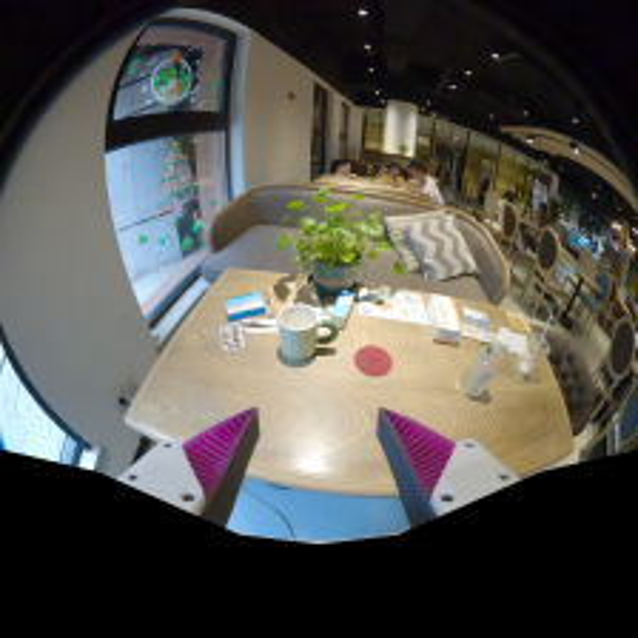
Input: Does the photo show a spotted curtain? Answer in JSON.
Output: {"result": false}
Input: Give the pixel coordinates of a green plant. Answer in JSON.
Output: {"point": [337, 243]}
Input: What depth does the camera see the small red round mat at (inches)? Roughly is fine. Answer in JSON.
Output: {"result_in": 22}
